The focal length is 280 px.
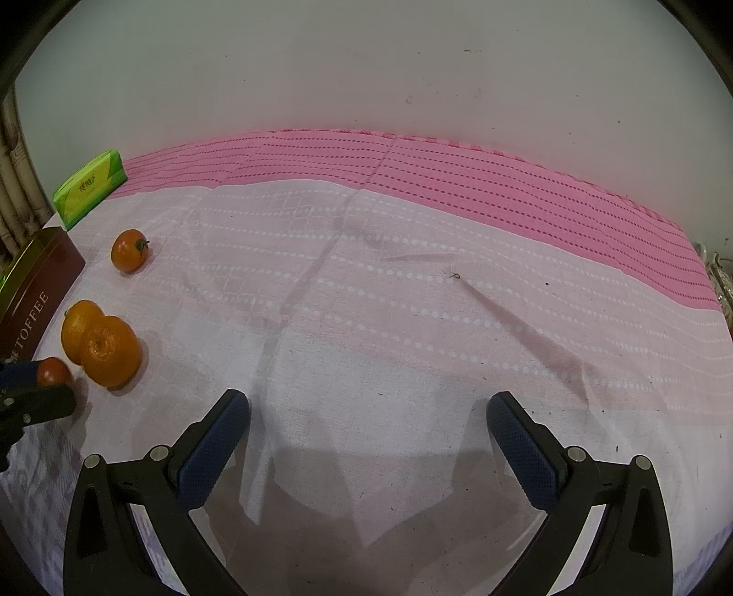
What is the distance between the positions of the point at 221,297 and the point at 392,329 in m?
0.096

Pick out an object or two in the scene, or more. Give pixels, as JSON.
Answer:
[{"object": "pink cloth band", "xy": [458, 184]}, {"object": "oranges", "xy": [110, 351]}, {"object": "held tomato", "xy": [54, 372]}]

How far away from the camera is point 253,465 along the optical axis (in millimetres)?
95

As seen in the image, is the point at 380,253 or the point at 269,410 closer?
the point at 269,410

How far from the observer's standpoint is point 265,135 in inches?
11.65

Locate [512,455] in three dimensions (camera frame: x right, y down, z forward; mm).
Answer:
(51, 50, 80)

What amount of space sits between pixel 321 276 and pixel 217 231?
0.321 ft

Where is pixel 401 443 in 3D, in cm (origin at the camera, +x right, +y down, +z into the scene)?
(1.4, 5.2, 10.1)

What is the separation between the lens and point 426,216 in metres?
0.185

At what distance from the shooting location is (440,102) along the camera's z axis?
0.243m

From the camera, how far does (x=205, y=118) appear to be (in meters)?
0.299

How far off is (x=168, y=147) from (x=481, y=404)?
560 millimetres

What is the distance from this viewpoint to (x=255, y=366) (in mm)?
120

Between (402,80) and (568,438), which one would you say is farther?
(402,80)

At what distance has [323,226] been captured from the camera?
17.6cm

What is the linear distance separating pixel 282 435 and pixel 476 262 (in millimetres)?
134

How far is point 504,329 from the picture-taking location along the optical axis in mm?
128

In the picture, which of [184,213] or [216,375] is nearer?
[216,375]
